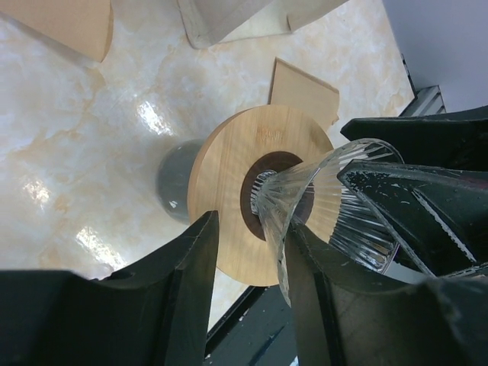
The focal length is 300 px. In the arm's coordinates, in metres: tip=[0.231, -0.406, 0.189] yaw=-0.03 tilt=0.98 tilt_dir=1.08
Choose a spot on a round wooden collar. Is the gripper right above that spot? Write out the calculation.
Round wooden collar: pixel (264, 137)
Where the gripper would land: (156, 199)
Error right in the picture ≈ 0.031 m
Error up in the picture ≈ 0.047 m
Picture right, in the arm's axes = (cos(yaw), sin(yaw)) = (cos(-0.03), sin(-0.03)) = (1.000, -0.030)
Picture up, in the arm's axes = (-sin(yaw), cos(yaw)) = (0.030, 1.000)
Move = error right · picture right + error up · picture up = 0.031 · (1.000, -0.030) + 0.047 · (0.030, 1.000) = (0.032, 0.046) m
Goal = tip + move = (0.231, -0.406) + (0.032, 0.046) = (0.263, -0.360) m
Length of the move = √(0.032² + 0.046²) = 0.056 m
Lined up (within 0.02 m)? 0.056 ≥ 0.02, so no
